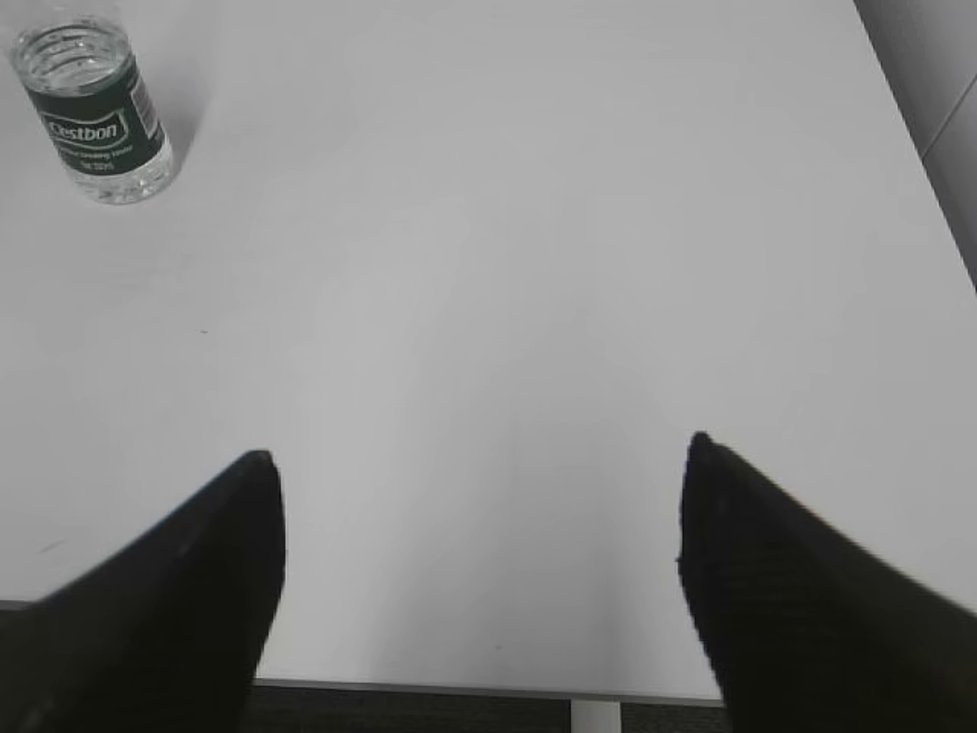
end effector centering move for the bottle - left 0.195 m and up 0.045 m
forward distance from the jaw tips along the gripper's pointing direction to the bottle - 0.297 m
